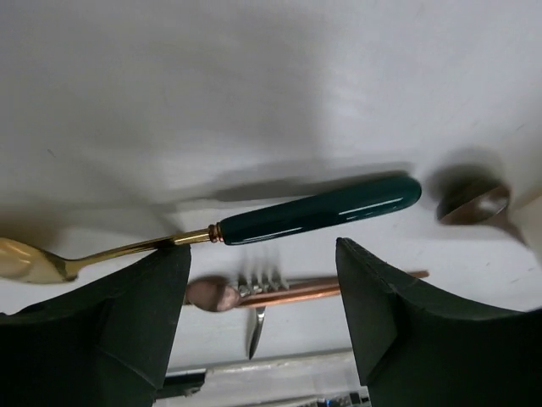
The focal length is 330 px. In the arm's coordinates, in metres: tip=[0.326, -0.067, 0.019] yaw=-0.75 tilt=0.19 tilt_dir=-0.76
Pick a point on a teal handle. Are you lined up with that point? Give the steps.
Teal handle: at (381, 197)
Going straight down, the gripper lands at: (257, 232)
Gap right in the picture: about 0.049 m
Gap up in the picture: about 0.027 m
Picture right, in the arm's axes = (cos(yaw), sin(yaw)) = (cos(-0.75), sin(-0.75)) = (0.732, -0.682)
Picture up, in the arm's axes = (-sin(yaw), cos(yaw)) = (0.682, 0.732)
Move = gap right * picture right + gap up * picture up = 0.049 * (0.732, -0.682) + 0.027 * (0.682, 0.732) = (0.054, -0.014) m
Target = tip + move = (0.326, -0.067) + (0.054, -0.014) = (0.380, -0.081) m
Distance to move = sqrt(0.054^2 + (-0.014)^2) = 0.056 m
Lined up (within 0.02 m)? 0.056 >= 0.02, so no
